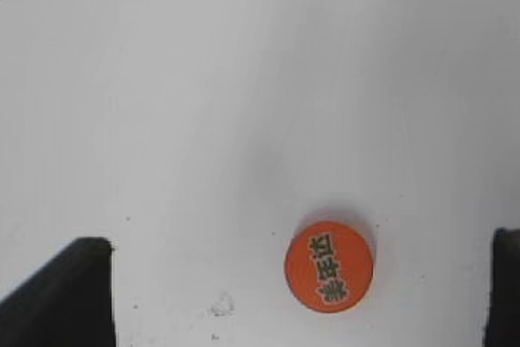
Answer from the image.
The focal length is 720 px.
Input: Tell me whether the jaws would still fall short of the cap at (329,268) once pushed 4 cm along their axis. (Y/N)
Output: Y.
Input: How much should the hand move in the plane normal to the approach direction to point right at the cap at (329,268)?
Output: Right 1.0 cm; down 5.6 cm.
